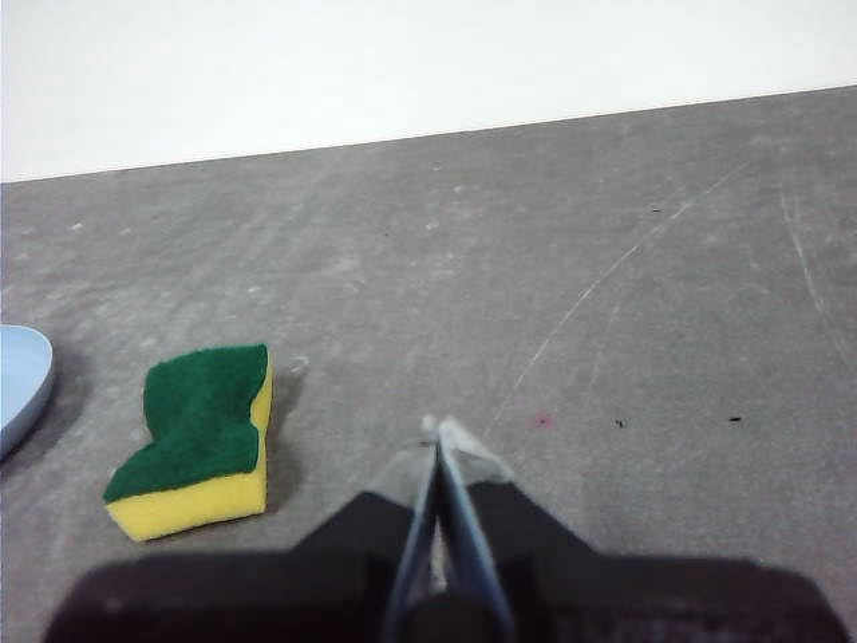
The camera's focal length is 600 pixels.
> Taking min over x of the image's centre point and the sponge @ (196, 440), which would be picked, the centre or the object?
the object
> If this photo were printed and then turned round through a full circle, which side would the sponge @ (196, 440) be on, left or right?
left
> If you ran np.flipud on the photo, which side would the plate @ (23, 382) appear on, left or right?
left
> Would a gripper entering from the right border of the photo reach the plate @ (23, 382) sooner than one entering from the left border?
no
